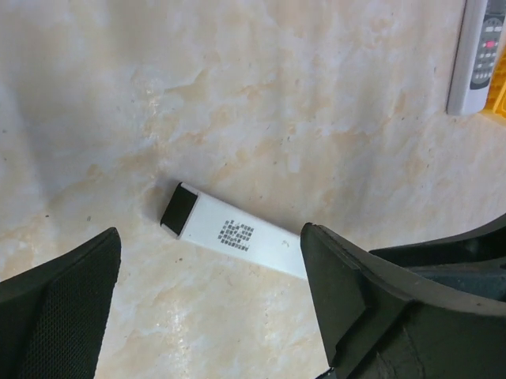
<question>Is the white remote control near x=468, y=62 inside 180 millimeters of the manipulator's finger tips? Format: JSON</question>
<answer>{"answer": false}</answer>
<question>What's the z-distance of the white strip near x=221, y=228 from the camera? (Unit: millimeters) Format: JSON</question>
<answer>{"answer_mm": 197}</answer>
